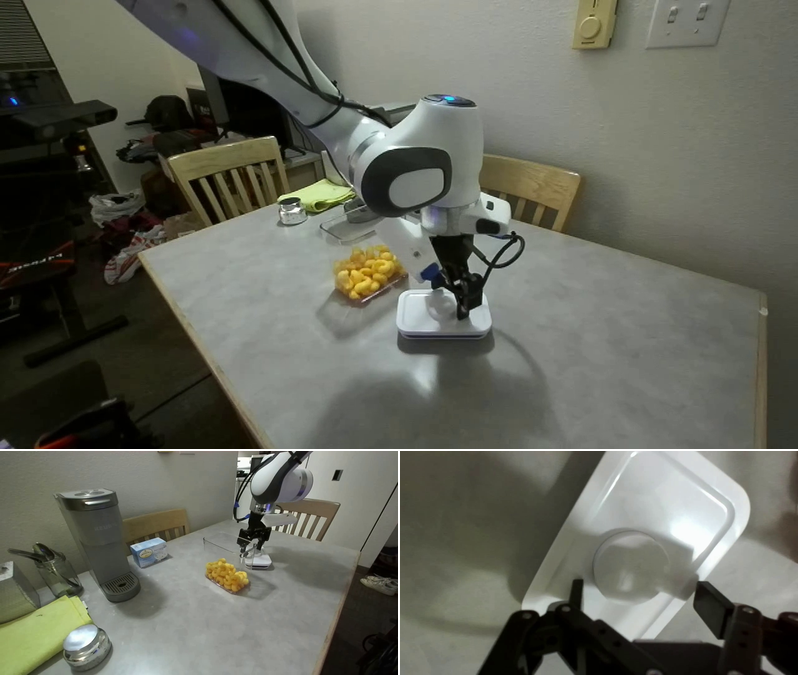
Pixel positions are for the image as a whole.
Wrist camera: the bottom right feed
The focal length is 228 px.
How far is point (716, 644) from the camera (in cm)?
23.6
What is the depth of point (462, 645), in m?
0.212
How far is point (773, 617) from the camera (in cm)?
22.8
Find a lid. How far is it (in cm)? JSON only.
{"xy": [661, 510], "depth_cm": 15.0}
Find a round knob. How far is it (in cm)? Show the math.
Position in the image: (630, 569)
Edge pixels: (593, 558), (668, 575)
Size in the image = sqrt((668 - 593)**2 + (575 - 558)**2) = 77 px
True size ~ 5.3 cm
Depth = focal length * true size / size in the image = 228 * 5.3 / 77 = 15.7 cm
